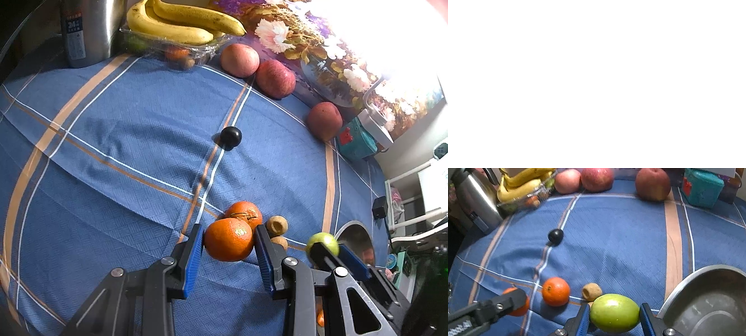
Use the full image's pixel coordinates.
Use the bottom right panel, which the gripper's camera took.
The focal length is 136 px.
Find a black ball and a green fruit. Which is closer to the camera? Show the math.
Black ball: at (555, 235), depth ≈ 21.4 cm
Green fruit: at (614, 313), depth ≈ 11.2 cm
Depths: 11.2 < 21.4
Answer: green fruit
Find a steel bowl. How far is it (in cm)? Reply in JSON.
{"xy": [724, 279], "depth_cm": 15.2}
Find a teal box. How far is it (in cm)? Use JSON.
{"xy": [701, 187], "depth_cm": 19.4}
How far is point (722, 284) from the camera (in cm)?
15.6
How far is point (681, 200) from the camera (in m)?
0.25
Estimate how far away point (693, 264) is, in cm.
18.2
